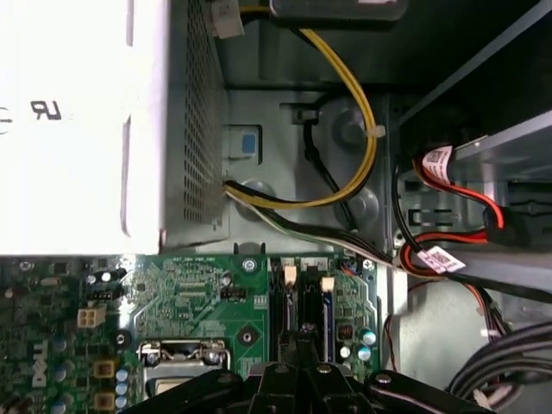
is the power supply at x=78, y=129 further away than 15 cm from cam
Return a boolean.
False
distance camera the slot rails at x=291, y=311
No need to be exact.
About 20 cm.
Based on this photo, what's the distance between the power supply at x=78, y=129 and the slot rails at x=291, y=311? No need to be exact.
About 16 cm.
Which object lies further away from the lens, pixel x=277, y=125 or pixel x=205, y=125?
Pixel x=277, y=125.
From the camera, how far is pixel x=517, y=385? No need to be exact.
About 15 cm.
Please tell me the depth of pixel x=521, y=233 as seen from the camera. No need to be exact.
About 14 cm.
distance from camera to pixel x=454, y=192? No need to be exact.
About 15 cm.
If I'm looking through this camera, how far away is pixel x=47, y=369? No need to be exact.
About 20 cm.
